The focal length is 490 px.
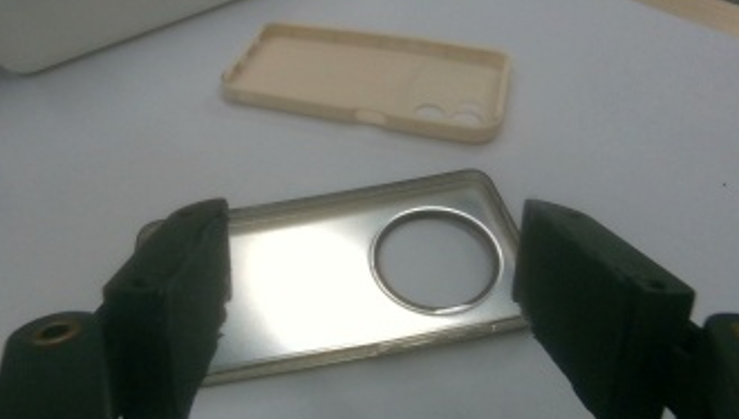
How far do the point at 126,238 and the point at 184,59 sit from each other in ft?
0.498

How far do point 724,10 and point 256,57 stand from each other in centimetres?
36.9

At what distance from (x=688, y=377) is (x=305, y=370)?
0.453 feet

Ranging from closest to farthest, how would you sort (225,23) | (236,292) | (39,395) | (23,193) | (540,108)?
(39,395)
(236,292)
(23,193)
(540,108)
(225,23)

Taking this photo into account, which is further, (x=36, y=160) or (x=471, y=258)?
(x=36, y=160)

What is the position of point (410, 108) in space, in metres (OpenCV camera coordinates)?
(0.024, -0.059, 0.286)

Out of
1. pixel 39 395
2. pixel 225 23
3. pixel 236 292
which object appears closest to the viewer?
pixel 39 395

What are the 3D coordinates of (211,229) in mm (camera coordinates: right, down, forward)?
(-29, 4, 86)

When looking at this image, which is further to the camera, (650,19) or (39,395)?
(650,19)

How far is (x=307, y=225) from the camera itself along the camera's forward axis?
23.0 centimetres

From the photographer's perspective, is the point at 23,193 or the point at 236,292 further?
the point at 23,193

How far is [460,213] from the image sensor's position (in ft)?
0.770

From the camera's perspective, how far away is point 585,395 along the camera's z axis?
81mm

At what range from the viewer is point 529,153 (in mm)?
263

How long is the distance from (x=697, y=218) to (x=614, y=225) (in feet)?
0.124

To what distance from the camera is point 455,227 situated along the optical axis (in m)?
0.230

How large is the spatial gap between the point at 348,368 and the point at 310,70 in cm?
19.8

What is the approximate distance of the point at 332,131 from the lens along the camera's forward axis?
0.900ft

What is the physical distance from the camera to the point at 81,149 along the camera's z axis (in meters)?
0.261

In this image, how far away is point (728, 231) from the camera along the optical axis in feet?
0.750

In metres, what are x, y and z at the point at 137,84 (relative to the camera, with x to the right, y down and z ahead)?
(-0.150, -0.081, 0.302)

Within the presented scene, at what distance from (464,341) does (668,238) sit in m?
0.108

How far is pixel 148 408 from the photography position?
2.69 inches
